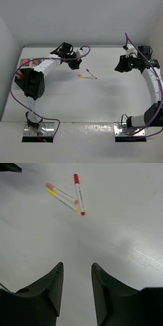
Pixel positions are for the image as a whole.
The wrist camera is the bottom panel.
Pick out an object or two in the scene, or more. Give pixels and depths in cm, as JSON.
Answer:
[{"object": "pink-capped marker", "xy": [62, 193], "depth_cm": 40.1}, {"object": "yellow-capped marker", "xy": [63, 201], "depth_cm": 40.1}, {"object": "red-capped marker", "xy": [78, 194], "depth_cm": 38.6}]

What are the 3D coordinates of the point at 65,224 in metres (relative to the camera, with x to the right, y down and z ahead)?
(-0.047, -0.059, 0.402)

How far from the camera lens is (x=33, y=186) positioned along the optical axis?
43.8cm

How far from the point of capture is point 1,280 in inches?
18.72

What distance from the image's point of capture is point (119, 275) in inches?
13.92

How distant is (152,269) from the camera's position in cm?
33.1

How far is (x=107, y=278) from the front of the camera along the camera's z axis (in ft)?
0.317

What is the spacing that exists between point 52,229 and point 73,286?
185 millimetres

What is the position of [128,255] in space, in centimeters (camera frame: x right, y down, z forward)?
(12.2, 3.0, 34.8)

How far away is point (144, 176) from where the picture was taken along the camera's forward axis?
1.111 ft

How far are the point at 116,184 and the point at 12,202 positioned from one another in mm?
355

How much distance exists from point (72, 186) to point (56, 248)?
0.634 feet

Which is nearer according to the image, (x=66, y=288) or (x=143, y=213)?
(x=143, y=213)

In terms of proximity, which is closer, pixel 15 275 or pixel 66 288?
pixel 66 288

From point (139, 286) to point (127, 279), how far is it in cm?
3.1

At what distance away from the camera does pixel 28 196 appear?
1.455ft

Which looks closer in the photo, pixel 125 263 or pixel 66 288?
pixel 125 263

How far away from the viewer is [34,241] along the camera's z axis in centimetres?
43.4
